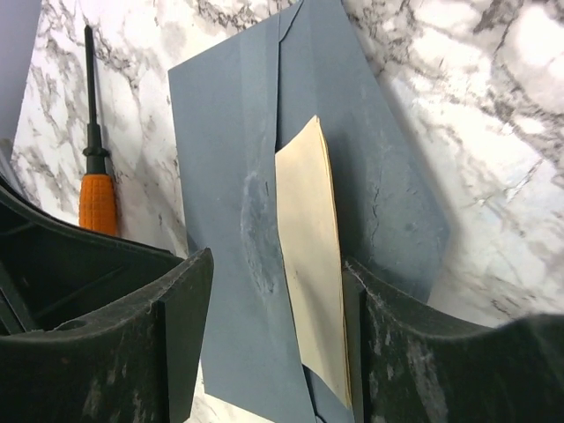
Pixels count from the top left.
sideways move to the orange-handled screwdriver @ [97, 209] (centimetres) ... left 14.0
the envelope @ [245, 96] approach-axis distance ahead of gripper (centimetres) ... 9.3
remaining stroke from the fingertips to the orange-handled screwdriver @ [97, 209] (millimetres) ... 95
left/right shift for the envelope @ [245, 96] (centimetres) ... left 1.6
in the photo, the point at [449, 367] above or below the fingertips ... below
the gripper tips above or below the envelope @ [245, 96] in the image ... below
